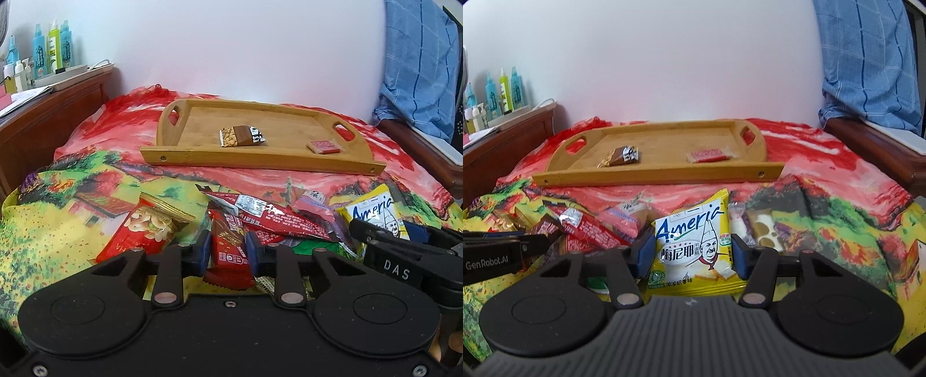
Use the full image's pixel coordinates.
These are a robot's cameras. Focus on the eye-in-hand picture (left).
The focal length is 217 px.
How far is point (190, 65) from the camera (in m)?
0.610
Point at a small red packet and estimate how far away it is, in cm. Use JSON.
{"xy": [324, 145], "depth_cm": 34.4}
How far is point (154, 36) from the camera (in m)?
0.544
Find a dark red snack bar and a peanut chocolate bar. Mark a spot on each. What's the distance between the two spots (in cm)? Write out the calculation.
Dark red snack bar: at (228, 241), depth: about 13.5 cm
Peanut chocolate bar: at (241, 136), depth: about 32.5 cm
Difference across the image: about 10.9 cm
Depth difference = 32.5 - 13.5 = 19.0 cm
Total distance = sqrt(difference across the image^2 + depth difference^2) = sqrt(10.9^2 + 19.0^2) = 21.9 cm
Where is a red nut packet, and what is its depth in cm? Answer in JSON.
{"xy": [148, 229], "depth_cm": 16.4}
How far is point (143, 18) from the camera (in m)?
0.501
